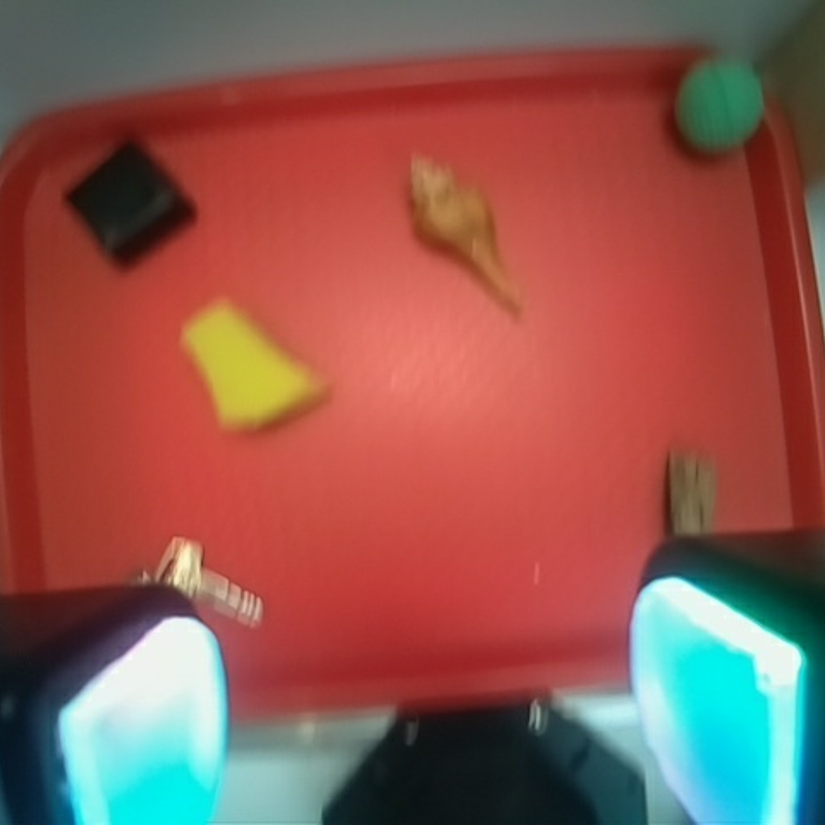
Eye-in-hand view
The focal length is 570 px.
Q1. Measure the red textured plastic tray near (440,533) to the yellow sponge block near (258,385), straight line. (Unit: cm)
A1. Estimated: 11.1 centimetres.

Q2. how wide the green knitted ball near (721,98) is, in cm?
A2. I'd estimate 4.1 centimetres.

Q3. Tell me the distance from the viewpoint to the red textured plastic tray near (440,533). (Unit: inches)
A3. 10.9 inches from the camera.

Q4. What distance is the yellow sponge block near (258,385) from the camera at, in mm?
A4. Roughly 258 millimetres.

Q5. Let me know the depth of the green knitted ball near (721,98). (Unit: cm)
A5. Roughly 25.5 centimetres.

